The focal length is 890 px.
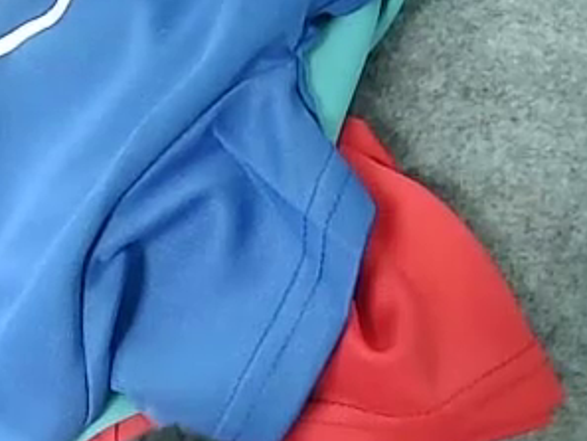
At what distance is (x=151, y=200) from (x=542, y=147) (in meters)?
0.13

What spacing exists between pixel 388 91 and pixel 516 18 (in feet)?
0.15

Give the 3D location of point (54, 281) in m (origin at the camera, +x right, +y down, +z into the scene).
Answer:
(-0.062, 0.016, 0.229)

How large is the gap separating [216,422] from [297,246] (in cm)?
5.2

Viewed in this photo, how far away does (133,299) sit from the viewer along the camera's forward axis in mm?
237

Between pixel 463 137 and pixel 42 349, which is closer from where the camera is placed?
pixel 42 349

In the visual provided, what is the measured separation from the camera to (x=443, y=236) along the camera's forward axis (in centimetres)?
25.0

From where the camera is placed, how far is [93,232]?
0.23 metres

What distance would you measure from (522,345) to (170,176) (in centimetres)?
10.6

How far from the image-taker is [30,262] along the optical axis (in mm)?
238

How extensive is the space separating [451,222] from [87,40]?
11.7 centimetres

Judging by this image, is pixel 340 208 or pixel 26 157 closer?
pixel 340 208

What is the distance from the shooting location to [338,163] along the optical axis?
236 mm

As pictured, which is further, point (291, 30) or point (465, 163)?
point (465, 163)

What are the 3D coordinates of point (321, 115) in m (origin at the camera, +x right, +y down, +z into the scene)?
(0.007, -0.029, 0.249)

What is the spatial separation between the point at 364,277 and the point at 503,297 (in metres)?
0.04

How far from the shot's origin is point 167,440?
127 mm

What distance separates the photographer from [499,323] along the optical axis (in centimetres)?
24.8

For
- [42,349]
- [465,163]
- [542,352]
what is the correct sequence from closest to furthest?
1. [42,349]
2. [542,352]
3. [465,163]

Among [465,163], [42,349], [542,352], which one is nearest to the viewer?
[42,349]

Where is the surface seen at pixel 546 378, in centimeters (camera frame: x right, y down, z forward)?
(7.0, 4.4, 25.0)

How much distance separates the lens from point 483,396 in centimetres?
24.5

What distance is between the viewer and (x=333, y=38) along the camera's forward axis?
0.26 meters
